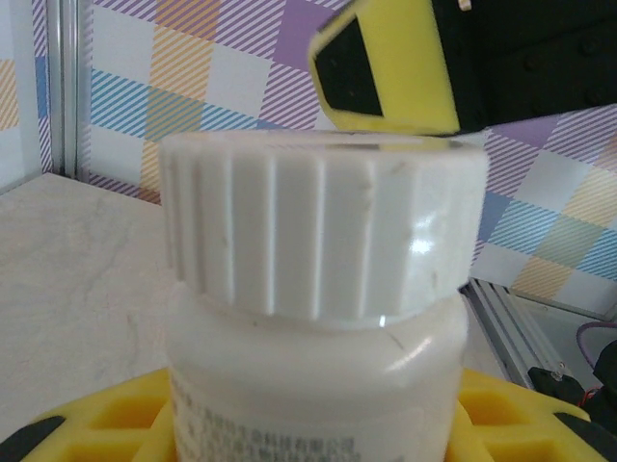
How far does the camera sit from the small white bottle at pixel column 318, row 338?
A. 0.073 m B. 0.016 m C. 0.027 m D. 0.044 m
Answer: D
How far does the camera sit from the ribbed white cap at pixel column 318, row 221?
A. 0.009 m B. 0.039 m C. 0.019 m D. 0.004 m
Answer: B
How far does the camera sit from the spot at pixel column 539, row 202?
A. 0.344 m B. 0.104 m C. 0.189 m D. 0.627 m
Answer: D
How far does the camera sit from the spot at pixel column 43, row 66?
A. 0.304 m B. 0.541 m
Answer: B
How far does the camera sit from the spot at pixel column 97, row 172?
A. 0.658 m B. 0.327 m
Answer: A
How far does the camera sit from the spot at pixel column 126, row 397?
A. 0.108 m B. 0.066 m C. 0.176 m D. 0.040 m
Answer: B
